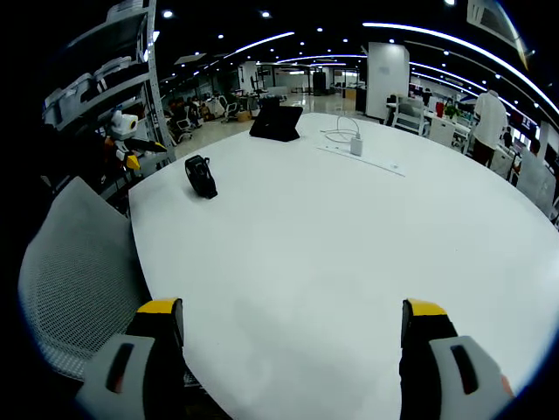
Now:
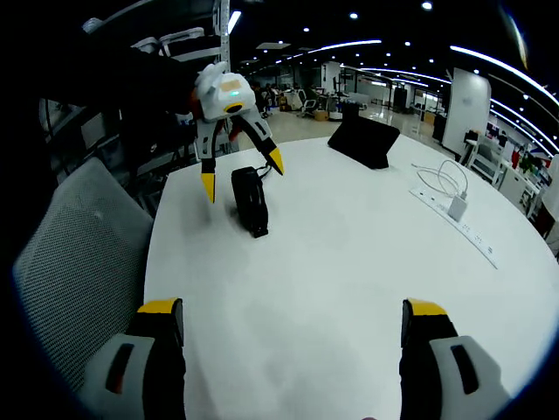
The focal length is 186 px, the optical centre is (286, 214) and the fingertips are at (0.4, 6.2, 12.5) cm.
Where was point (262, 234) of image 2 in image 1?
[213, 194]
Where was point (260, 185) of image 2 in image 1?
[206, 164]
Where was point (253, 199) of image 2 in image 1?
[203, 172]
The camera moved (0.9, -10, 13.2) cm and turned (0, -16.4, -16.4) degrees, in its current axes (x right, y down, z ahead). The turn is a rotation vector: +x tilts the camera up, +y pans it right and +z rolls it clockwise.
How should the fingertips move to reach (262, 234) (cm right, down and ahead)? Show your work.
Match in image 1: (213, 194)
Lens distortion: small
Without the rotation = (213, 194) rotated by (0, 16.4, 16.4) degrees = (277, 184)
Disparity in y = 184 - 234 = -50 px
Pixels from centre = 184 - 214 = -30 px
Depth = (focal length * move down - pixels from centre * move ahead) / disparity = (186 * (-10) - (-30) * 13.2) / (-50) = (-1860 - (-396)) / (-50) = -1464 / (-50) = 29.3 cm
Right of the camera = (x - centre x) * depth / focal length = (262 - 286) * 29.3 / 186 = -3.8 cm
Down from the camera = (y - centre y) * depth / focal length = (234 - 214) * 29.3 / 186 = 3.2 cm
From the fingertips = (right, down, depth) - fingertips = (-3.8, 3.2, 29.3) - (0.4, 6.2, 12.5) = (-4.2, -3.0, 16.8) cm
Is that point where the fingertips would close? no
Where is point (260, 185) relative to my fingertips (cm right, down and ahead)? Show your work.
Match in image 1: (206, 164)
Lens distortion: too large to triangulate
Depth by eye ≈ 27.8 cm
Right of the camera = (x - centre x) * depth / focal length = (260 - 286) * 27.8 / 186 = -3.9 cm
Down from the camera = (y - centre y) * depth / focal length = (185 - 214) * 27.8 / 186 = -4.3 cm
From the fingertips = (right, down, depth) - fingertips = (-3.9, -4.3, 27.8) - (0.4, 6.2, 12.5) = (-4.3, -10.5, 15.3) cm
Is that point where the fingertips would close? no
